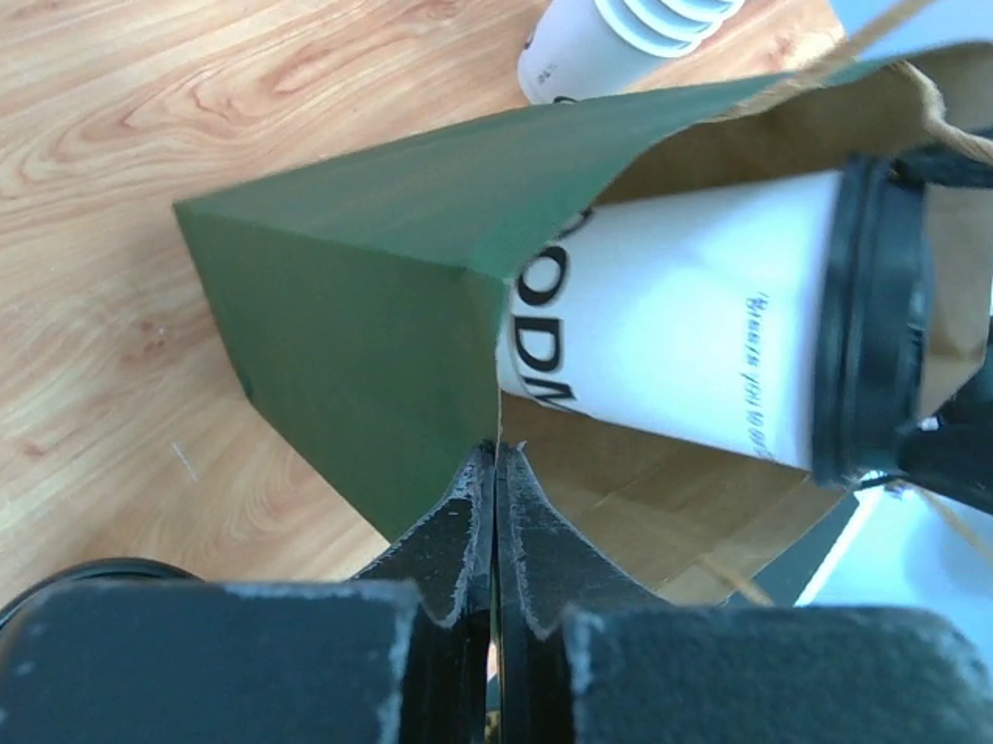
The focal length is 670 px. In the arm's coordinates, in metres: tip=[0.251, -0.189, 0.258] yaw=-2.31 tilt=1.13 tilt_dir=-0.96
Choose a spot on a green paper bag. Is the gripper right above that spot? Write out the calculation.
Green paper bag: at (360, 251)
Spot straight below the gripper: (305, 486)
Offset right in the image ≈ -0.028 m (measured in the arm's xy plane; from this camera angle, the point appears right of the landing spot)
Offset up in the image ≈ 0.050 m
Image right, in the arm's axes = (cos(yaw), sin(yaw)) = (cos(-2.31), sin(-2.31)) = (-0.674, -0.739)
Image up, in the arm's axes = (-sin(yaw), cos(yaw)) = (0.739, -0.674)
Move = offset right × image right + offset up × image up = -0.028 × (-0.674, -0.739) + 0.050 × (0.739, -0.674) = (0.056, -0.013) m
New position = tip + move = (0.251, -0.189) + (0.056, -0.013) = (0.307, -0.202) m
Length of the move = √(0.056² + (-0.013)²) = 0.057 m
Lined up (within 0.02 m)? 0.057 ≥ 0.02, so no
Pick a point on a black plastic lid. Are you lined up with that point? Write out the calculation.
Black plastic lid: at (875, 303)
Spot straight below the gripper: (305, 486)
Offset right in the image ≈ 0.068 m
Offset up in the image ≈ 0.032 m
Image right, in the arm's axes = (cos(yaw), sin(yaw)) = (cos(-2.31), sin(-2.31)) = (-0.674, -0.739)
Image up, in the arm's axes = (-sin(yaw), cos(yaw)) = (0.739, -0.674)
Move = offset right × image right + offset up × image up = 0.068 × (-0.674, -0.739) + 0.032 × (0.739, -0.674) = (-0.022, -0.072) m
New position = tip + move = (0.251, -0.189) + (-0.022, -0.072) = (0.229, -0.261) m
Length of the move = √((-0.022)² + (-0.072)²) = 0.075 m
Lined up (within 0.02 m)? 0.075 ≥ 0.02, so no
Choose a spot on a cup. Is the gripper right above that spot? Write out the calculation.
Cup: at (593, 50)
Spot straight below the gripper: (305, 486)
Offset right in the image ≈ 0.140 m
Offset up in the image ≈ 0.265 m
Image right, in the arm's axes = (cos(yaw), sin(yaw)) = (cos(-2.31), sin(-2.31)) = (-0.674, -0.739)
Image up, in the arm's axes = (-sin(yaw), cos(yaw)) = (0.739, -0.674)
Move = offset right × image right + offset up × image up = 0.140 × (-0.674, -0.739) + 0.265 × (0.739, -0.674) = (0.101, -0.282) m
New position = tip + move = (0.251, -0.189) + (0.101, -0.282) = (0.352, -0.471) m
Length of the move = √(0.101² + (-0.282)²) = 0.300 m
Lined up (within 0.02 m)? 0.300 ≥ 0.02, so no
